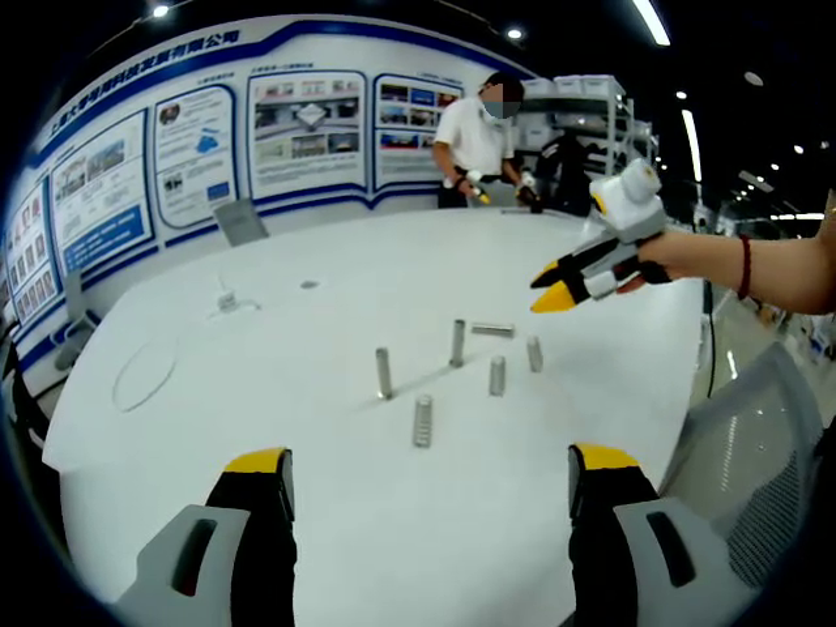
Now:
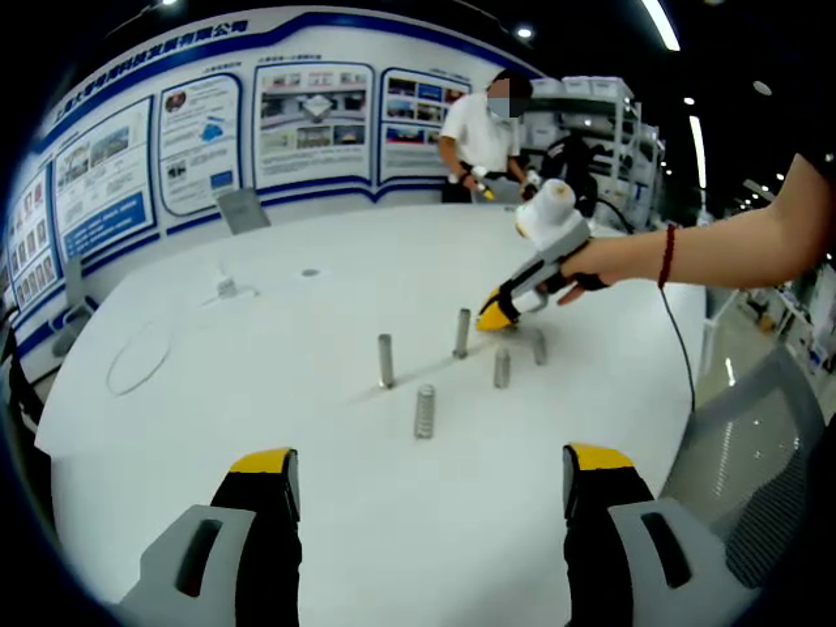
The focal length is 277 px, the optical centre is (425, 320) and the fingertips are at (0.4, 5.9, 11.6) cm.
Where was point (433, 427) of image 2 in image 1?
[431, 436]
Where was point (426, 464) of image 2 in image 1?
[425, 471]
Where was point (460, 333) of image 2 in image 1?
[455, 343]
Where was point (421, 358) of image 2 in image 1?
[418, 368]
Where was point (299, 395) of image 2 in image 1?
[300, 406]
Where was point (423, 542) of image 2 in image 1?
[424, 545]
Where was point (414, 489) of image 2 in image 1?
[414, 495]
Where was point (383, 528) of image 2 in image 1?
[384, 532]
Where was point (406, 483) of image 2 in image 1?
[406, 490]
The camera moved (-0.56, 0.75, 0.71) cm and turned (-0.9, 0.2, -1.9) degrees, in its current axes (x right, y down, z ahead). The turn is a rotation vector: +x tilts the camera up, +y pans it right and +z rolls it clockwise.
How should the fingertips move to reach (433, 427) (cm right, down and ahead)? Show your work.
In image 1: (431, 436)
Lens distortion: small
With the camera's turn undone = (431, 436) rotated by (0.9, -0.2, 1.9) degrees = (426, 431)
Parallax in x = 426 - 433 = -7 px, too small to triangulate
Estimated depth ~ 22.7 cm
Right of the camera ~ 0.6 cm
Down from the camera ~ 9.2 cm
From the fingertips = (right, down, depth) - fingertips = (0.6, 9.2, 22.7) - (0.4, 5.9, 11.6) = (0.2, 3.3, 11.1) cm
Between the fingers? no
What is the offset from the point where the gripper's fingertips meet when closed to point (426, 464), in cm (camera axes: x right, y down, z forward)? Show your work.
In image 1: (425, 471)
Lens distortion: too large to triangulate
Estimated depth ~ 19.6 cm
Right of the camera ~ 0.0 cm
Down from the camera ~ 11.2 cm
From the fingertips = (right, down, depth) - fingertips = (0.0, 11.2, 19.6) - (0.4, 5.9, 11.6) = (-0.4, 5.3, 8.0) cm
Between the fingers? no
